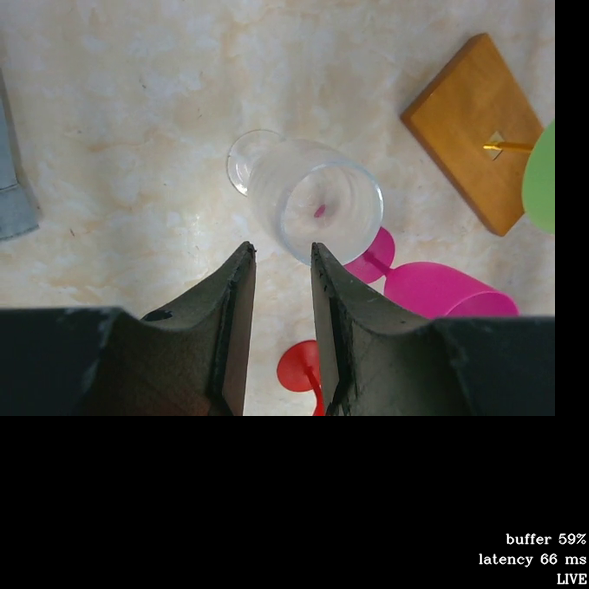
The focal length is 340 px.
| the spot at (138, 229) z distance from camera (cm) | 32.1 |
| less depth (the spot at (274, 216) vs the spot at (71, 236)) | spot at (274, 216) |
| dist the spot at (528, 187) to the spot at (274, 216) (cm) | 16.1 |
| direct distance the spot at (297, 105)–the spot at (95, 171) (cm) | 19.5 |
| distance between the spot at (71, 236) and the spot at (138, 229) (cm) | 5.8 |
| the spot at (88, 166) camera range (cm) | 29.6 |
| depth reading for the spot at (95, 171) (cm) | 29.8 |
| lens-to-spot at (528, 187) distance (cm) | 20.8 |
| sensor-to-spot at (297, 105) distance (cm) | 33.0 |
